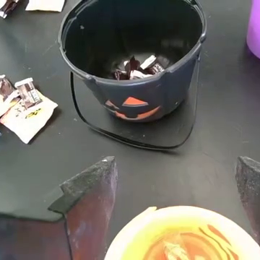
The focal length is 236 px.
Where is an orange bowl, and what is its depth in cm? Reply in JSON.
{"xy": [177, 234], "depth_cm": 29.0}
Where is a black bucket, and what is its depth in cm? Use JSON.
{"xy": [133, 59], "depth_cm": 40.1}
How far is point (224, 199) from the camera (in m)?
0.317
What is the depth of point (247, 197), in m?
0.097
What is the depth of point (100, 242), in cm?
8.2
